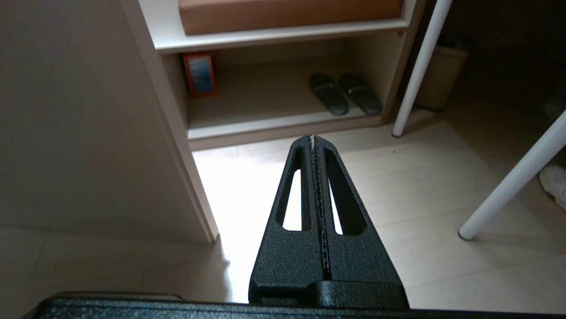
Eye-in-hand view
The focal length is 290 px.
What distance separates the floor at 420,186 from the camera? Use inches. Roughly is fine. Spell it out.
forty inches
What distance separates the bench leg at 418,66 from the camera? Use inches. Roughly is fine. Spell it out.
thirty-eight inches
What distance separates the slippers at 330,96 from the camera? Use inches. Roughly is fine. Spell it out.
forty-eight inches
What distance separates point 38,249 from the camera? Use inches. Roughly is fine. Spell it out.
thirty-four inches
